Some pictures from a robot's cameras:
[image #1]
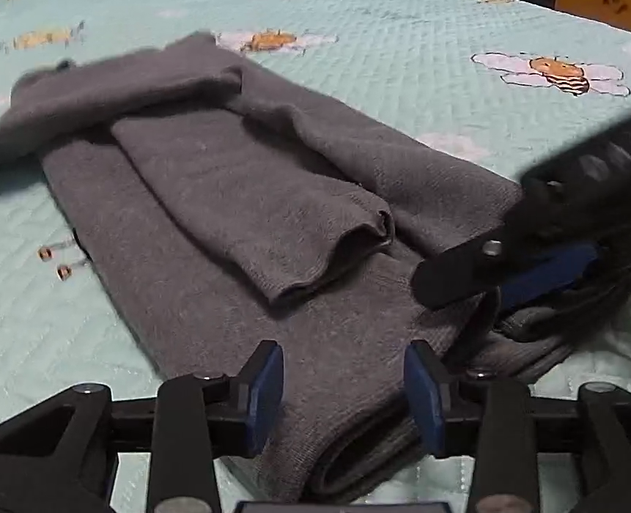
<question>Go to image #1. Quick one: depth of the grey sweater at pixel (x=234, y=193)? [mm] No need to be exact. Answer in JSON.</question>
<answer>{"answer_mm": 266}</answer>
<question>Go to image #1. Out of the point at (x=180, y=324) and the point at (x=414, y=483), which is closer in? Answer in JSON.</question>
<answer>{"answer": "point at (x=414, y=483)"}</answer>
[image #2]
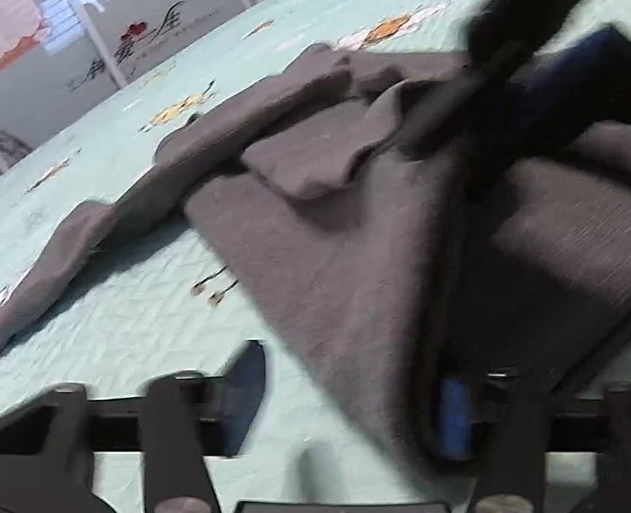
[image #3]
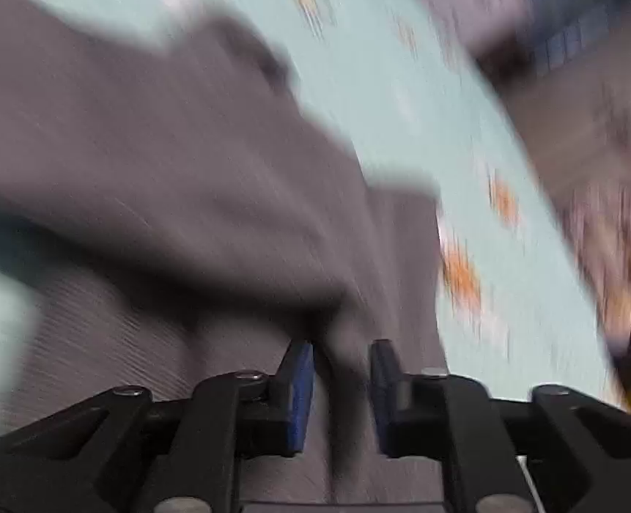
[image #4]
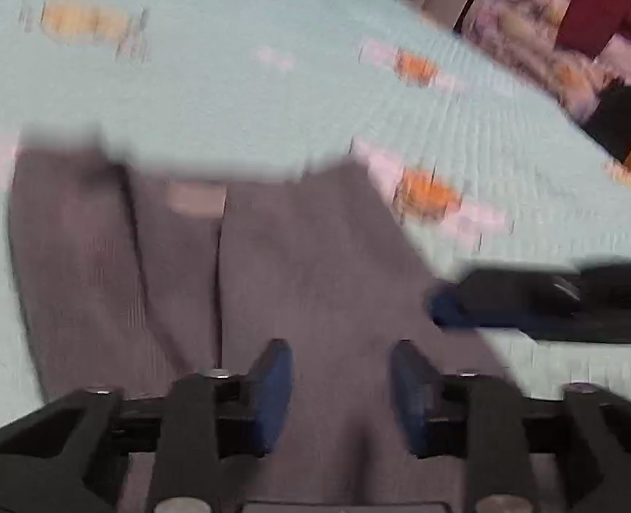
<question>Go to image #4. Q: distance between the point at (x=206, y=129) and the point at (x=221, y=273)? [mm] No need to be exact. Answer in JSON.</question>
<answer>{"answer_mm": 176}</answer>
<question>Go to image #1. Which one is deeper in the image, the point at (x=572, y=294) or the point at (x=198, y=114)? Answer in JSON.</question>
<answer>{"answer": "point at (x=198, y=114)"}</answer>
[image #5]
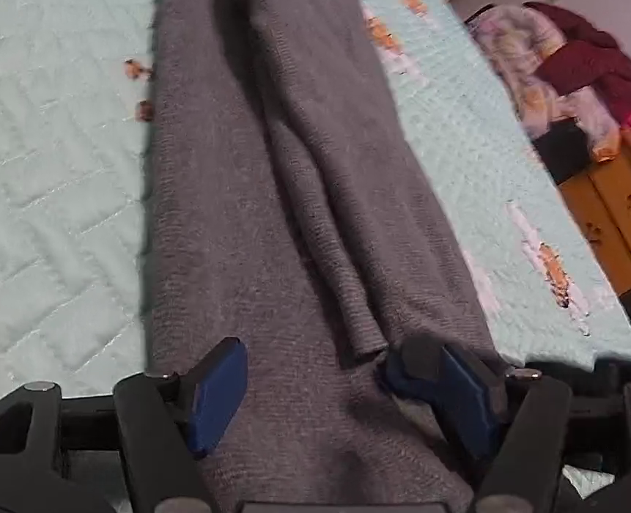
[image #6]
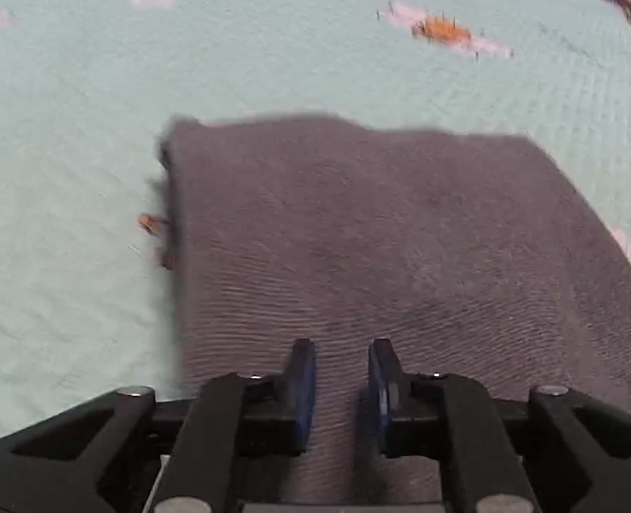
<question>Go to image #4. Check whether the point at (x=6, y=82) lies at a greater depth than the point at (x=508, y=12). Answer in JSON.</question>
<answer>{"answer": false}</answer>
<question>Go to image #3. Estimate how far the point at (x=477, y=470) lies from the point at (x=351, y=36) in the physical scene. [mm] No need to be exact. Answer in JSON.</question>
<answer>{"answer_mm": 595}</answer>
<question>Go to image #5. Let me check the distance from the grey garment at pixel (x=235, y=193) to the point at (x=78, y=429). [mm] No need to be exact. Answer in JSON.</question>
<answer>{"answer_mm": 122}</answer>
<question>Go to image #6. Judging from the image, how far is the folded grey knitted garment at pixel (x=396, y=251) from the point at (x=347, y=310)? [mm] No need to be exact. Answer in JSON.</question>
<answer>{"answer_mm": 30}</answer>
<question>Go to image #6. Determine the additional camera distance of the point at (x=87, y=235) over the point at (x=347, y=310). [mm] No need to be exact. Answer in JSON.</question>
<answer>{"answer_mm": 69}</answer>
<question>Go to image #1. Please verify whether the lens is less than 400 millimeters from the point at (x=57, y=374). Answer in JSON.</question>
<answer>{"answer": true}</answer>
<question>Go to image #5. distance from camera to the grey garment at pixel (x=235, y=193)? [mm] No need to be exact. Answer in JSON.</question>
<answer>{"answer_mm": 196}</answer>
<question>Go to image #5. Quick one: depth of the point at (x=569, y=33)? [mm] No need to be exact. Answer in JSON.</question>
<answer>{"answer_mm": 1570}</answer>
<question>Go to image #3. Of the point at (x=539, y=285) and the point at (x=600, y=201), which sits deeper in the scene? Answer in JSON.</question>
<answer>{"answer": "point at (x=600, y=201)"}</answer>
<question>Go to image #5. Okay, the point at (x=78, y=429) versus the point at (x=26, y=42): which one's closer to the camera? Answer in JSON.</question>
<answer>{"answer": "point at (x=78, y=429)"}</answer>
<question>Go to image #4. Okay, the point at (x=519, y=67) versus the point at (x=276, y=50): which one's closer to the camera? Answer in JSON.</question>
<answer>{"answer": "point at (x=276, y=50)"}</answer>
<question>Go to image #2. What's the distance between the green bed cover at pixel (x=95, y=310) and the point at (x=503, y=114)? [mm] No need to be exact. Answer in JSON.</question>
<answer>{"answer_mm": 300}</answer>
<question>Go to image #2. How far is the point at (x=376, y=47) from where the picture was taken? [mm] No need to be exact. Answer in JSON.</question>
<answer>{"answer_mm": 535}</answer>
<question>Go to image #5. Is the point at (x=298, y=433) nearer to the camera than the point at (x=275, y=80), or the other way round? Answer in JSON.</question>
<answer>{"answer": "point at (x=298, y=433)"}</answer>
